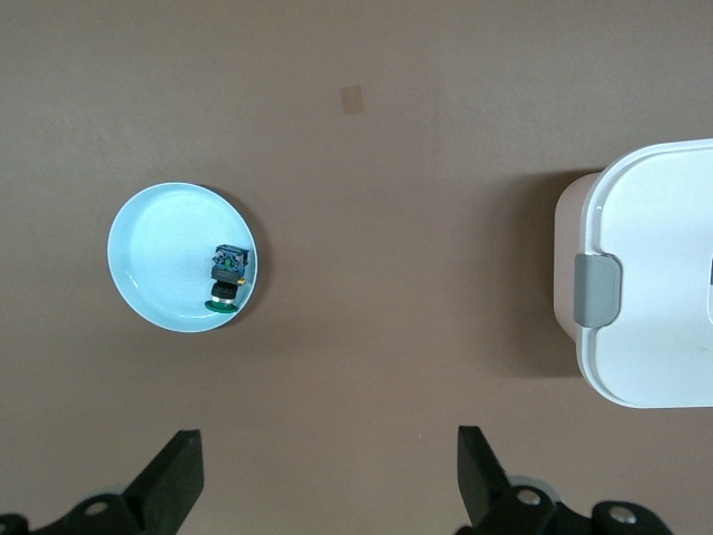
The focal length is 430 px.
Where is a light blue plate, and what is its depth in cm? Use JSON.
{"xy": [167, 233], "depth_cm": 53.3}
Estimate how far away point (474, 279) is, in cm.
52.6
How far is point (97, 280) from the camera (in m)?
0.550
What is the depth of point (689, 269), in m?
0.355
